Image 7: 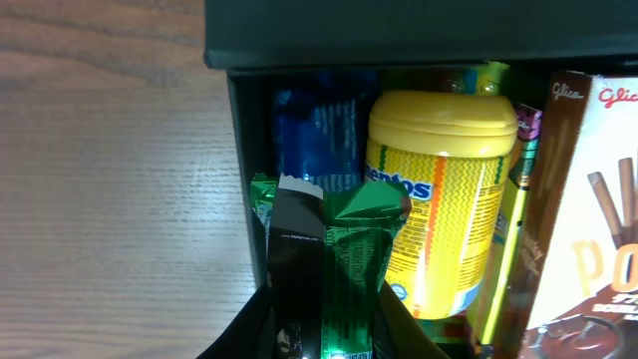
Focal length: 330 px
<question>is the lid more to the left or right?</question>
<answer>right</answer>
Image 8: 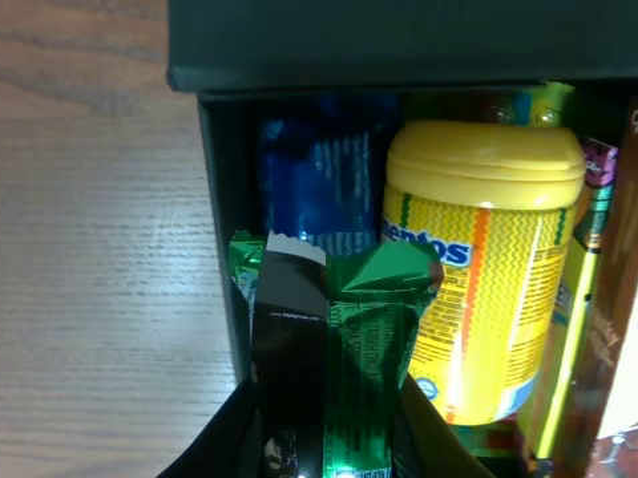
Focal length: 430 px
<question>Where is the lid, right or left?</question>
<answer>right</answer>
